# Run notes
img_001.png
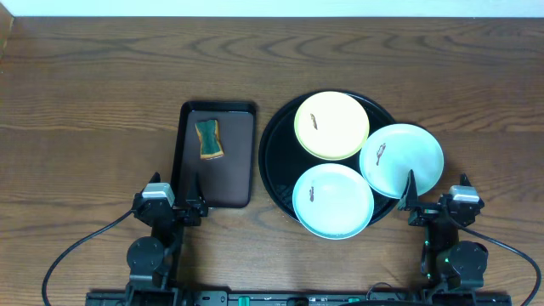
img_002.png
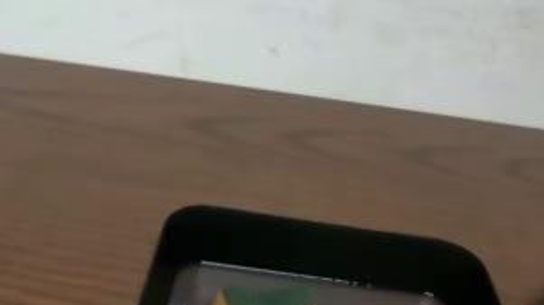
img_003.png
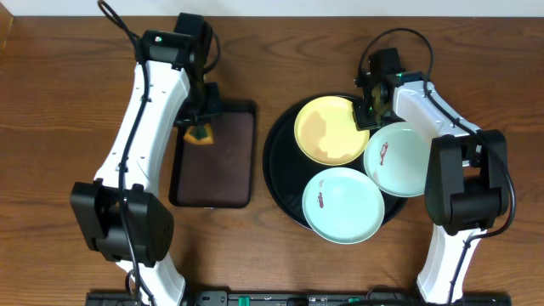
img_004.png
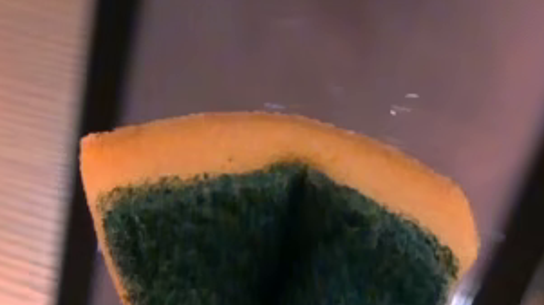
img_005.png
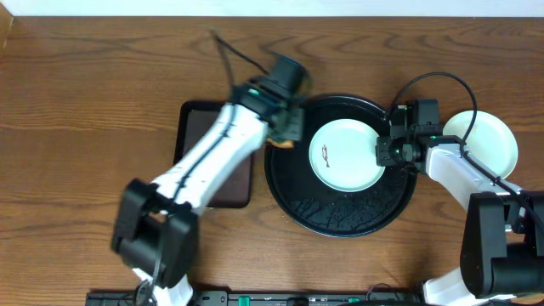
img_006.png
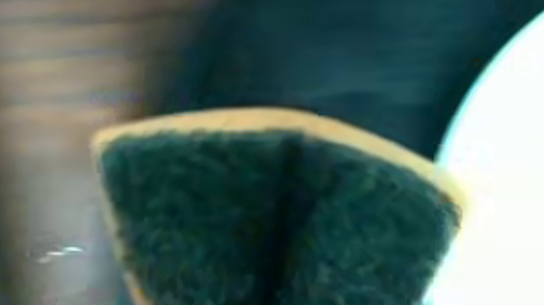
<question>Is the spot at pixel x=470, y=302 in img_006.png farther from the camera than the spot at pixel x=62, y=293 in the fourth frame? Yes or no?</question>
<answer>No</answer>
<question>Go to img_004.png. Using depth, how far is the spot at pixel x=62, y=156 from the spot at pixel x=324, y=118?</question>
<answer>Roughly 11.8 centimetres</answer>
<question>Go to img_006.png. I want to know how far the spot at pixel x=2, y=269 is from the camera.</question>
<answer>Roughly 19.7 centimetres</answer>
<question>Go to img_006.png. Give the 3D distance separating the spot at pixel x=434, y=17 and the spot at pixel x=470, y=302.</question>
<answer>Roughly 10.3 centimetres</answer>
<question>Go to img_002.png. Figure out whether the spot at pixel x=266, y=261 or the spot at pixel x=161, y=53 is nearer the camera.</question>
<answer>The spot at pixel x=266, y=261</answer>
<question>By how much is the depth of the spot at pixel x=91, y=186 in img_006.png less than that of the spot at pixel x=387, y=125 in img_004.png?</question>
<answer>4.8 centimetres</answer>
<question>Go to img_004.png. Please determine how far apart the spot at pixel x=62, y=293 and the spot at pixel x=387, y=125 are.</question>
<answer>Roughly 16.0 centimetres</answer>
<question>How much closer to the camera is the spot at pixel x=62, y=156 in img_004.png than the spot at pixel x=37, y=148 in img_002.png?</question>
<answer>19.0 centimetres</answer>
